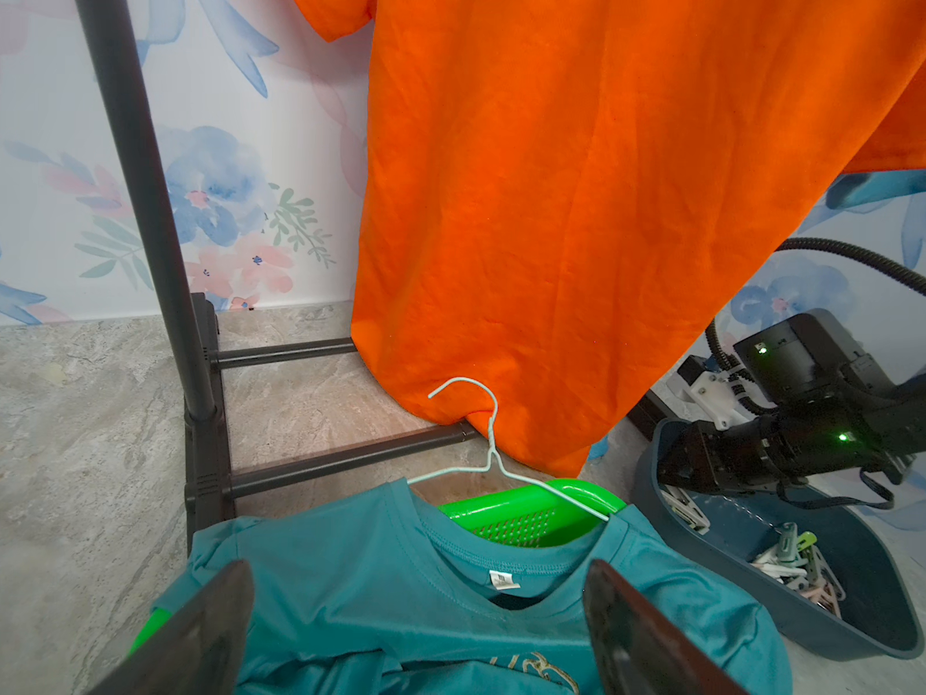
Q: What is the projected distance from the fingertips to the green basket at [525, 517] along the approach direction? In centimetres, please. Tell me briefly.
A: 17.1 centimeters along the approach axis.
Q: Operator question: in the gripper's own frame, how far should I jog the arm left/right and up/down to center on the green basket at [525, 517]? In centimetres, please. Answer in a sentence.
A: The in-plane displacement from the gripper axis to the green basket at [525, 517] amounts to 8.9 centimeters to the right and 17.4 centimeters down.
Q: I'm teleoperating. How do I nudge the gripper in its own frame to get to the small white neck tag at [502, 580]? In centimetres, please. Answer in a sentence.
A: It's 6.4 centimeters to the right, 19.2 centimeters down and 13.1 centimeters forward.
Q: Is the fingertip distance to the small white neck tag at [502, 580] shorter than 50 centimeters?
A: Yes
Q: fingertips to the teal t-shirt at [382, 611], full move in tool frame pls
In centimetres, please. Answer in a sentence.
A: The TCP reaches the teal t-shirt at [382, 611] after a tool-frame translation of 2.2 centimeters to the left, 14.7 centimeters down and 8.1 centimeters forward.
